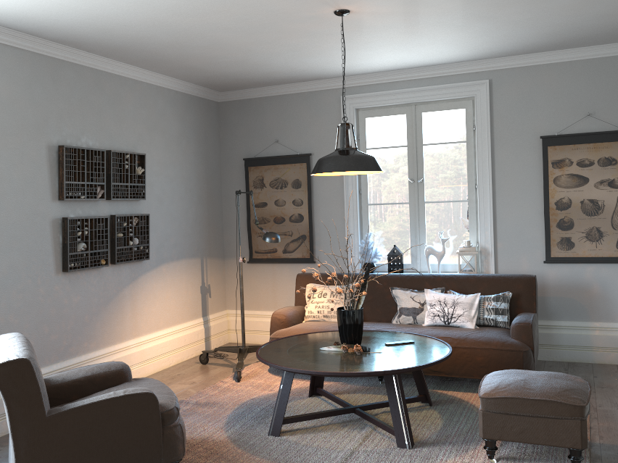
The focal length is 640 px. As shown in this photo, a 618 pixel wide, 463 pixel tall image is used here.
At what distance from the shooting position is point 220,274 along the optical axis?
23.0 ft

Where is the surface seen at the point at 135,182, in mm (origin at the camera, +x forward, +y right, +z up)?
(5567, -1515, 424)

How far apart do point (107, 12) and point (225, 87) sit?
2647mm

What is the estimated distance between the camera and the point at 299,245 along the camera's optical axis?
671 centimetres

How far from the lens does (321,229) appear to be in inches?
262

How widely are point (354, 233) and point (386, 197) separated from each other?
0.48 meters

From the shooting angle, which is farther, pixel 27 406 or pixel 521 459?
pixel 521 459

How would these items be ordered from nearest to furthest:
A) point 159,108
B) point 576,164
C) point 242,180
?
point 576,164 < point 159,108 < point 242,180

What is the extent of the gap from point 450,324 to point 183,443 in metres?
2.62

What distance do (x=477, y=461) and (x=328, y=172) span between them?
2.07 metres

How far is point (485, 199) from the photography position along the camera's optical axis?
19.7 ft

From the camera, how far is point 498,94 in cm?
592

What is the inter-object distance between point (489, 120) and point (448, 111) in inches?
16.3

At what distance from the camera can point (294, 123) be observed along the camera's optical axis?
6705 millimetres

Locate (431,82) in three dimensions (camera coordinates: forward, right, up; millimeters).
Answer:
(6145, 1171, 1417)

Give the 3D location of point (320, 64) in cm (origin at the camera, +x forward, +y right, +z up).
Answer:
(581, 10, 151)

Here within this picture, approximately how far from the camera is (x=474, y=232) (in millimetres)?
6103

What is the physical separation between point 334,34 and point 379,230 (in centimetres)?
227

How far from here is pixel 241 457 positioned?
3731 mm

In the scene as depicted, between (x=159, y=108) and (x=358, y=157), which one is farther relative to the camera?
(x=159, y=108)

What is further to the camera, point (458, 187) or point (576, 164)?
point (458, 187)

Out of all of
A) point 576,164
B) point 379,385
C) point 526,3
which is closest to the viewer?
point 526,3

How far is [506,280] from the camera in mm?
5397
